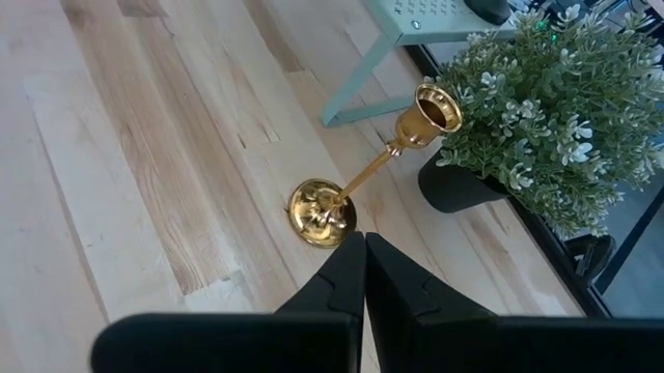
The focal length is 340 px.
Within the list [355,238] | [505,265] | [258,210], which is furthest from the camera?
[505,265]

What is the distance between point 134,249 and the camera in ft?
0.765

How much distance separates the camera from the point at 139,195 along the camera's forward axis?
0.250 meters

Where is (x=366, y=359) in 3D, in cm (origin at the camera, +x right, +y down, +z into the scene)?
(2.8, 13.7, 27.0)

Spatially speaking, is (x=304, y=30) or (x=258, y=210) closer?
(x=258, y=210)

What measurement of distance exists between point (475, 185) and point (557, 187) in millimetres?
79

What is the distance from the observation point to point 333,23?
451 mm

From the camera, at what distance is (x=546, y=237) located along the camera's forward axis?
43.1cm

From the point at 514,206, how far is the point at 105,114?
0.469 m

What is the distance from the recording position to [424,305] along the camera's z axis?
6.1 cm

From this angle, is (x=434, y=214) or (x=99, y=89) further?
(x=434, y=214)

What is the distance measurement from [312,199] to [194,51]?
0.190m

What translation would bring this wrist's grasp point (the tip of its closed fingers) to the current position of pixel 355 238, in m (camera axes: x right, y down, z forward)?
(-0.004, -0.004, -0.012)

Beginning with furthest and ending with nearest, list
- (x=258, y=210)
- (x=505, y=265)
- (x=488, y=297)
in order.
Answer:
(x=505, y=265), (x=488, y=297), (x=258, y=210)

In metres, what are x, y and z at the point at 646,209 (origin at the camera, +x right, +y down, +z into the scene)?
(2.398, 0.153, 2.540)

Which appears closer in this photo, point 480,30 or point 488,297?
point 480,30

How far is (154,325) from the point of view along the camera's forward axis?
34 mm

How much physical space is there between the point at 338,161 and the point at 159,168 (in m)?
0.167

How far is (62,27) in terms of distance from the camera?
0.282m

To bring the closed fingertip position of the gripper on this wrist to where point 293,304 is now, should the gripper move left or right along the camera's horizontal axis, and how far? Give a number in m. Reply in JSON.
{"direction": "left", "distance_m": 0.018}

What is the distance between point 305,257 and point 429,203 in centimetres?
16.7

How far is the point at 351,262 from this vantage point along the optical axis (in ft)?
0.262

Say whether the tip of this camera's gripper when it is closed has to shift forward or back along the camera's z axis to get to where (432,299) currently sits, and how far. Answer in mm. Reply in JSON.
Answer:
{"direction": "back", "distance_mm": 46}

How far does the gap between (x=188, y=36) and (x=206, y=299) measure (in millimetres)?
258

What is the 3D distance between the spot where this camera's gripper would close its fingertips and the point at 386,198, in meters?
0.251

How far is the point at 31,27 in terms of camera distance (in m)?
0.270

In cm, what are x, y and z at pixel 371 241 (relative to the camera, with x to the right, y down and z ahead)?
(1.1, 1.5, 9.5)
